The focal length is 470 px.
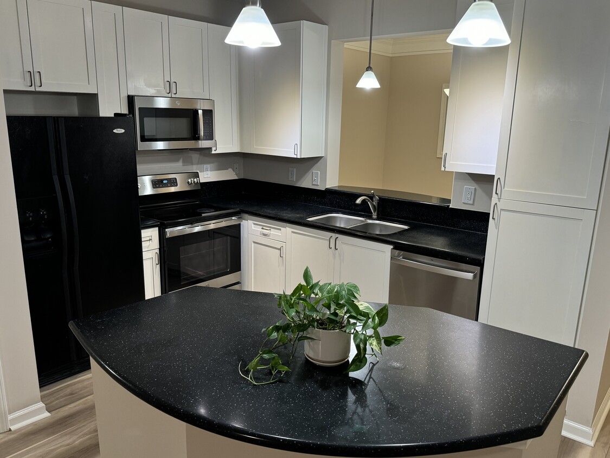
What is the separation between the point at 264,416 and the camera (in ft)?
3.86

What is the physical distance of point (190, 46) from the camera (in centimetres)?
368

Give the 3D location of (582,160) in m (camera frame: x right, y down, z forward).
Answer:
(1.33, -0.33, 2.25)

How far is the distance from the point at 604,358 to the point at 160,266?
286 cm

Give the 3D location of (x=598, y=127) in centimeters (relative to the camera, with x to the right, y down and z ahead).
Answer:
(137, -47, 218)

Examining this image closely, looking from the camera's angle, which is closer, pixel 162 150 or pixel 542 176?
pixel 542 176

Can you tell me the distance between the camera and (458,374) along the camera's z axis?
139 centimetres

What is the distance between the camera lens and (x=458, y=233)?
324 cm

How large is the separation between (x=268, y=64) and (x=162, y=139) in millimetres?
1067

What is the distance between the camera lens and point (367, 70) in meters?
3.33

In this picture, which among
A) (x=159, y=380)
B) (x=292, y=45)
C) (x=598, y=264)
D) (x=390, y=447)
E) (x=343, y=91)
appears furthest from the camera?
(x=343, y=91)

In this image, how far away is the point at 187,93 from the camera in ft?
12.2

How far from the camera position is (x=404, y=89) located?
6.05m

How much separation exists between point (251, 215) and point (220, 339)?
236 centimetres

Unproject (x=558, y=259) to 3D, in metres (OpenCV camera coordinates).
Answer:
(1.29, 0.16, 2.39)

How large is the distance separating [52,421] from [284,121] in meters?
2.61

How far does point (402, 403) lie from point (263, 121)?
3131 millimetres

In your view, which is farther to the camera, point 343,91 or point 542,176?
point 343,91

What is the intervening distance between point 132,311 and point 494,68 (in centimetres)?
234

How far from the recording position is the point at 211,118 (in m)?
3.88

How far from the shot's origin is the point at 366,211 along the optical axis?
3814 millimetres

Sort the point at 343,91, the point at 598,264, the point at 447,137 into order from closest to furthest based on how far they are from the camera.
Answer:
the point at 598,264 → the point at 447,137 → the point at 343,91

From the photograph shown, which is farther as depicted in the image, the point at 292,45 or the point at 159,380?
the point at 292,45
